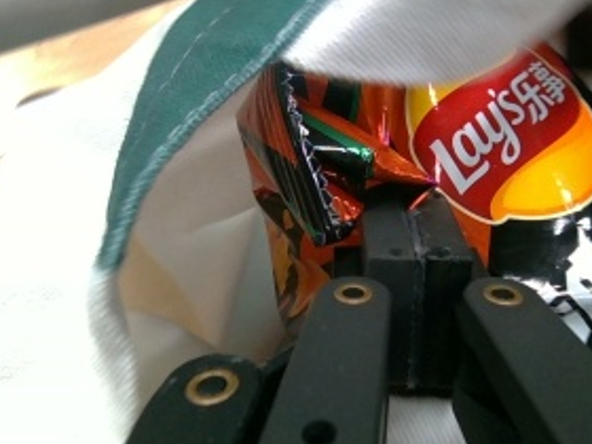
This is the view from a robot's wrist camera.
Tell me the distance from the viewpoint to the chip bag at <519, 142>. Roughly 0.113m
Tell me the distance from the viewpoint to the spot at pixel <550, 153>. Roughly 0.111m
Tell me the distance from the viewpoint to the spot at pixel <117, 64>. Roughly 0.351m
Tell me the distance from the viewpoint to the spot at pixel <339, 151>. Roughly 0.103m
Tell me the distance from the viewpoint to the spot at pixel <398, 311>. Roughly 0.081m
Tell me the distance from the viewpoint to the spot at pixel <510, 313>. Roughly 0.064m
